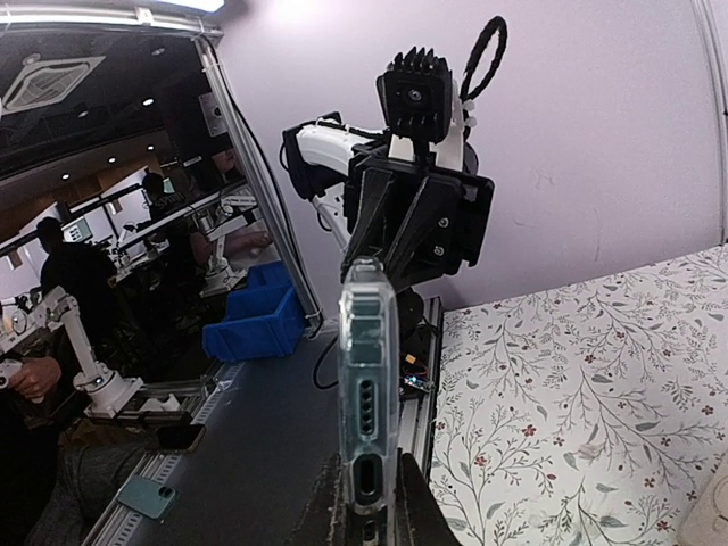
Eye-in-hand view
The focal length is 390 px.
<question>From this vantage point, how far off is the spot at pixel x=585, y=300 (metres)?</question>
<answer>Maybe 0.647 metres.</answer>
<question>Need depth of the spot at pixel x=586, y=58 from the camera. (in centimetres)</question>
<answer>The camera is 57.8 centimetres from the spot at pixel x=586, y=58.</answer>
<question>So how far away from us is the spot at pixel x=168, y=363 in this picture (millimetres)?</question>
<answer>Close to 2843 millimetres.</answer>
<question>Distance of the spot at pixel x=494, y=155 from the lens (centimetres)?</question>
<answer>It's 70.7 centimetres away.</answer>
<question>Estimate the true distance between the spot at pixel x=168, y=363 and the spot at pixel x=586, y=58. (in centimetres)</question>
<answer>Looks like 325.7 centimetres.</answer>
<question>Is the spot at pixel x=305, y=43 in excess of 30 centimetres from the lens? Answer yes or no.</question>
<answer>Yes.</answer>
